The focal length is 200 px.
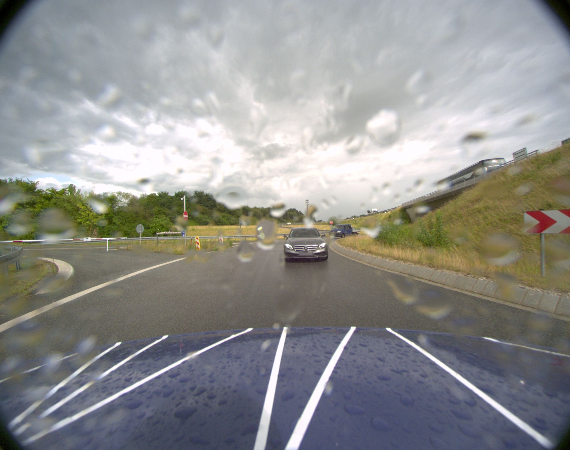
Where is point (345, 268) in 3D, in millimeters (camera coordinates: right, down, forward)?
(2242, 1536, 7534)

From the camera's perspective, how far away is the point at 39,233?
25.2m

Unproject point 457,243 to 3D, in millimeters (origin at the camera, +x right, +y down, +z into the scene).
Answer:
(7860, 744, 9163)

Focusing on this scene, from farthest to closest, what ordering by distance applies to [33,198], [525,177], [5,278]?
[33,198] > [525,177] > [5,278]

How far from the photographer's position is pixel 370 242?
53.3 ft

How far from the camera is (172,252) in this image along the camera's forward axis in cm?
1307

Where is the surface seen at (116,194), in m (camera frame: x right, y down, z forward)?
(-29.01, -5.54, 34.14)

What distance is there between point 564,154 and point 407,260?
13105 mm

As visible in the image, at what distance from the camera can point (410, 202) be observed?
161ft

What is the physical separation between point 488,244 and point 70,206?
143ft

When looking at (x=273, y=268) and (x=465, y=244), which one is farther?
(x=465, y=244)

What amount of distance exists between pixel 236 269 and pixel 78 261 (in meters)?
8.72

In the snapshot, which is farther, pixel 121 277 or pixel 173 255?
pixel 173 255

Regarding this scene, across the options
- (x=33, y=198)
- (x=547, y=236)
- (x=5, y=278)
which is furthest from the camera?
(x=33, y=198)

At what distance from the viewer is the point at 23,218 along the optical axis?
85.8ft

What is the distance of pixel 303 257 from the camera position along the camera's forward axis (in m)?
8.06

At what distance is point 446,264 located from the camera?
6.29 meters

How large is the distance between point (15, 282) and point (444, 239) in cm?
1629

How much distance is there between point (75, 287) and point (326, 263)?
8.28 metres

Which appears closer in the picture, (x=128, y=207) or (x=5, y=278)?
(x=5, y=278)

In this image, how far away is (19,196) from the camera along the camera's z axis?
27012 mm

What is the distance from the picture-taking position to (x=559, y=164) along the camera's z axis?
10726 mm

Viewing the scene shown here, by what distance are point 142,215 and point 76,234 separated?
9.22 meters
